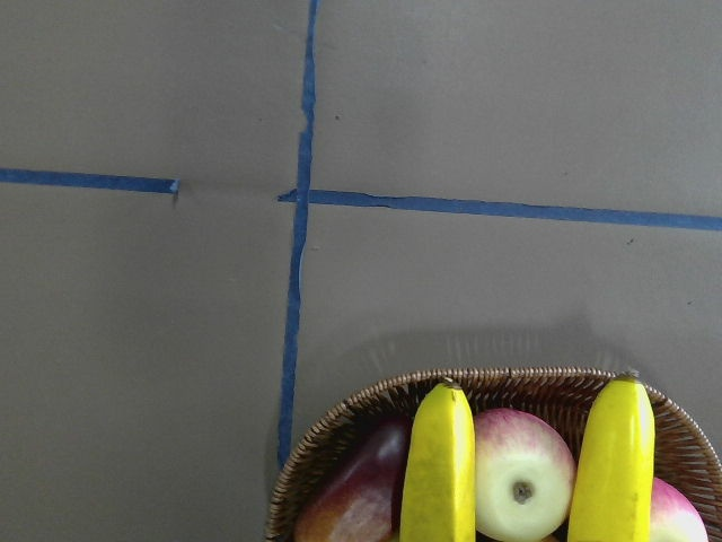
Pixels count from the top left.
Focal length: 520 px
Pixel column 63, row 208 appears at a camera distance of 0.37 m.
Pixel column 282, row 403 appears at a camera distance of 0.38 m.
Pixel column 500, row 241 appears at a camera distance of 0.38 m.
